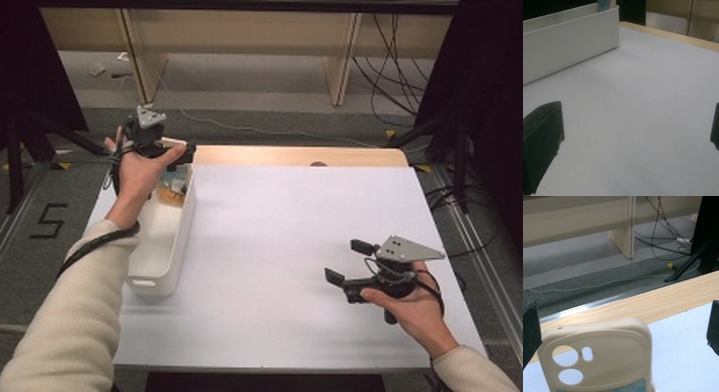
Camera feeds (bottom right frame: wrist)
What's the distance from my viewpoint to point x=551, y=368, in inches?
5.0

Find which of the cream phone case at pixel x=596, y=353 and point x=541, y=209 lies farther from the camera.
point x=541, y=209

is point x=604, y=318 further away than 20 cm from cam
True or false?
true

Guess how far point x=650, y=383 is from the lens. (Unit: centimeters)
15.1

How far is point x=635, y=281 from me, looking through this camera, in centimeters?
151.0

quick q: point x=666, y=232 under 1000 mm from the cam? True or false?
false

